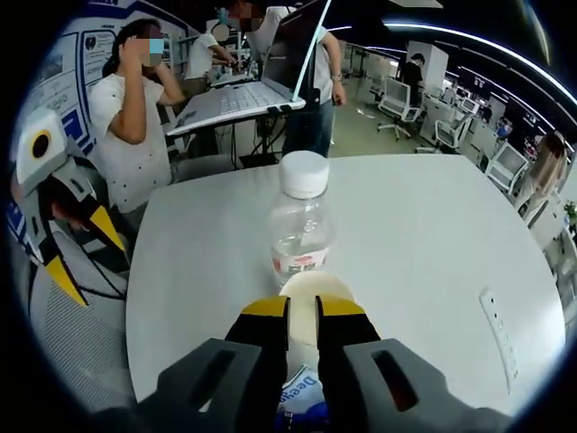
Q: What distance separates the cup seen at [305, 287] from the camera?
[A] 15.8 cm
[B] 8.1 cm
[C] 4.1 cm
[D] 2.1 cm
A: [A]
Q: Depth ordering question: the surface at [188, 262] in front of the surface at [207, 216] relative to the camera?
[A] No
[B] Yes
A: [B]
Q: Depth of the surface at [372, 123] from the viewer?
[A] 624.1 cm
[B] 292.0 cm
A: [B]
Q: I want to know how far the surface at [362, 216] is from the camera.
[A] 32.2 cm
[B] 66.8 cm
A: [A]
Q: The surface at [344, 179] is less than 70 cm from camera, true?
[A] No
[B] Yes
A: [B]
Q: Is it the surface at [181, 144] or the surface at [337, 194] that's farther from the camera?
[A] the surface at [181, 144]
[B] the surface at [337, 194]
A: [A]
